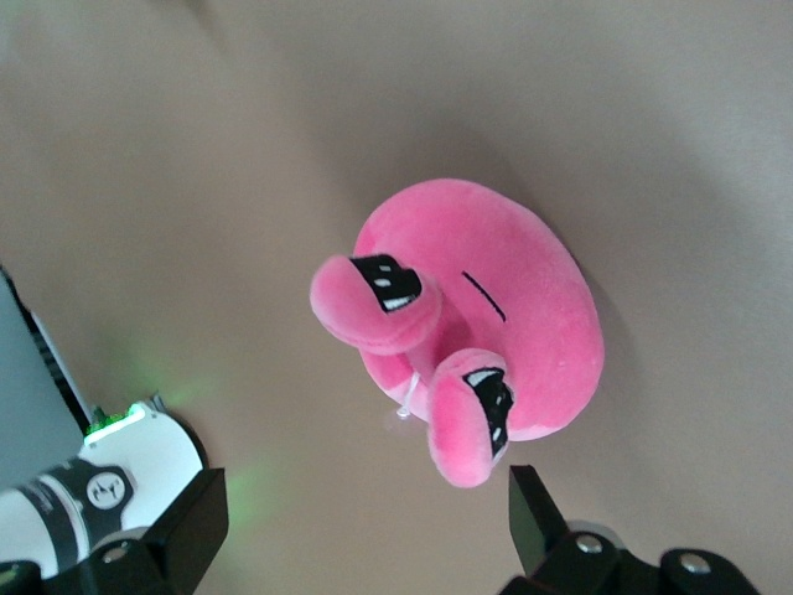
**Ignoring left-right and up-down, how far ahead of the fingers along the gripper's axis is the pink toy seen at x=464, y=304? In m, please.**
Close to 0.091 m.

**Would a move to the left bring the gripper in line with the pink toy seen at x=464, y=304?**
No

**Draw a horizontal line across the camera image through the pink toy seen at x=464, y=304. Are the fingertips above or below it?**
In the camera image, the fingertips are below the pink toy seen at x=464, y=304.

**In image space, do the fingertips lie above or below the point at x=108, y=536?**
The fingertips appear above the point at x=108, y=536 in the photo.

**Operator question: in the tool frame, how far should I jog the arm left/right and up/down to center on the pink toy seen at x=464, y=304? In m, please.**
Shift 0.045 m to the right and 0.047 m up.

